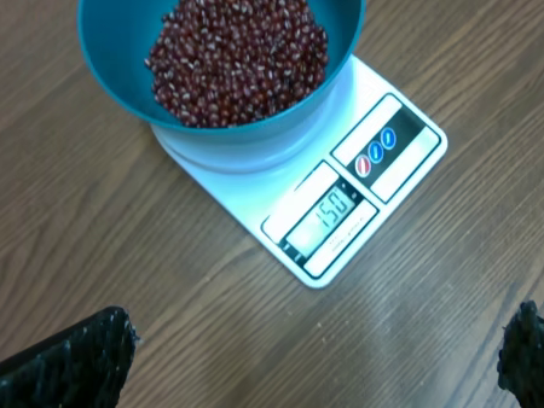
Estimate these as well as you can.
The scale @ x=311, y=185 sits 190mm from the gripper's fingertips.
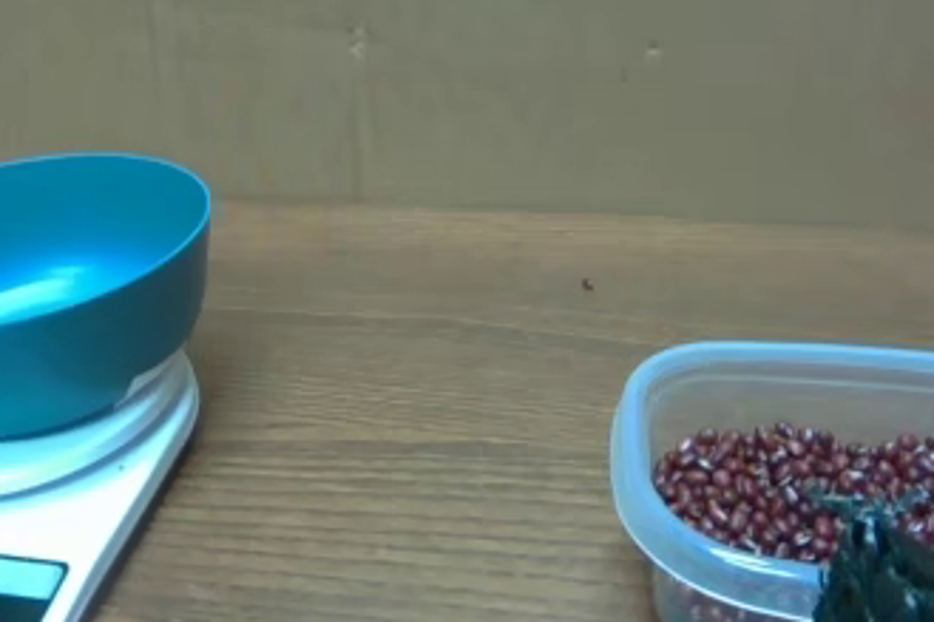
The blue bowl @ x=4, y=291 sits 403mm from the gripper's fingertips.
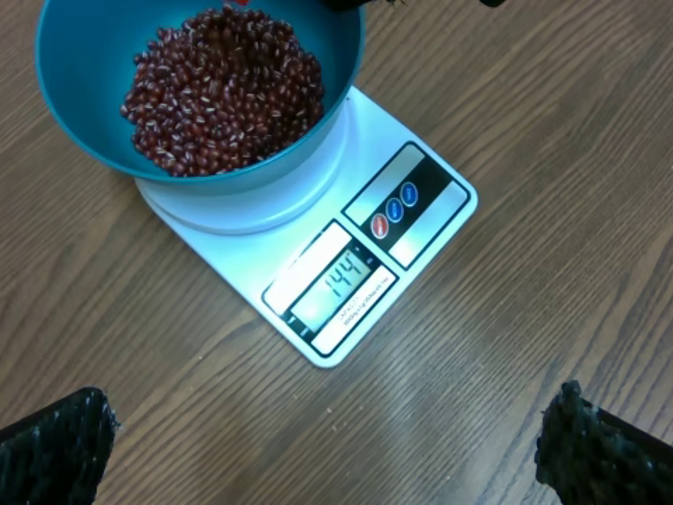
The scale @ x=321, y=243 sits 192mm from the gripper's fingertips.
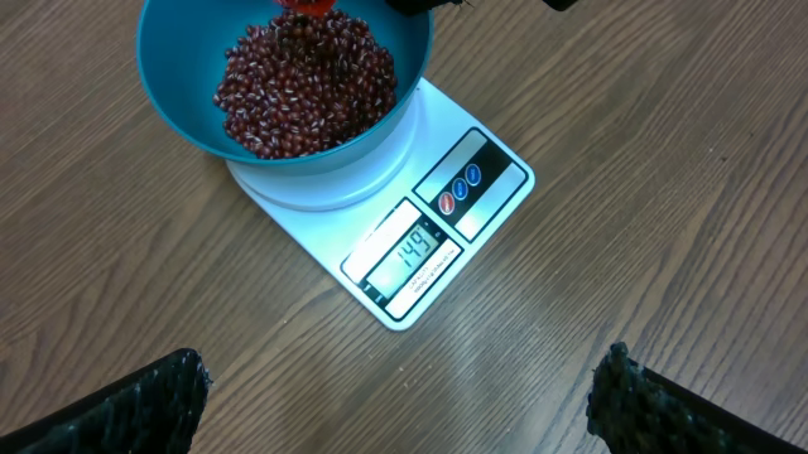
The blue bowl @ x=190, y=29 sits 265mm from the gripper's fingertips.
